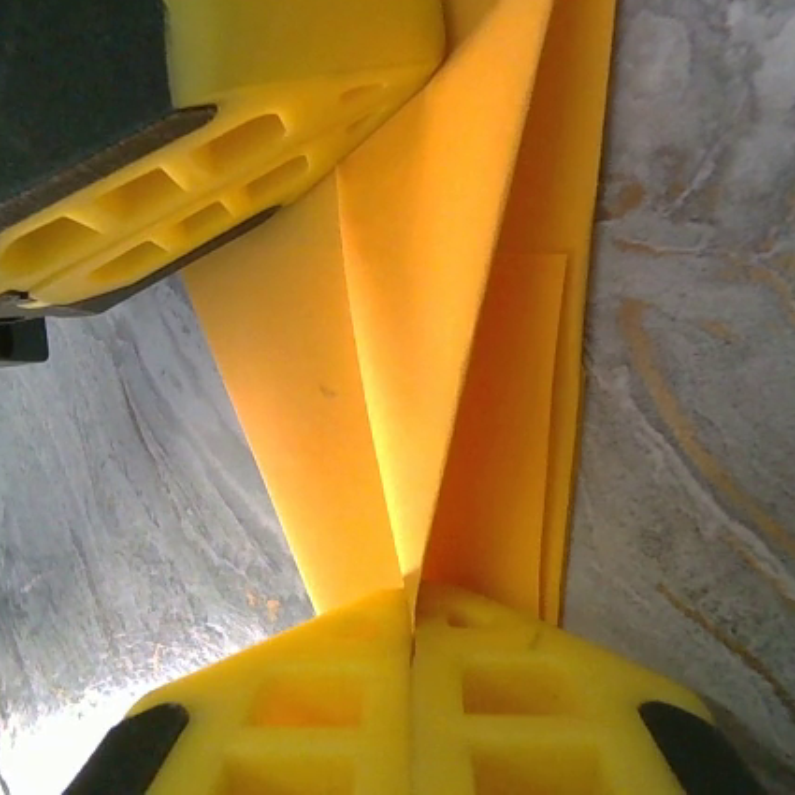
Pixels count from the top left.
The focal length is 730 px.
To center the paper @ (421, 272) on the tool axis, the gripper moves 0.001 meters to the right and 0.040 meters up.
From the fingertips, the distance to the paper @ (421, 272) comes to 0.045 meters.
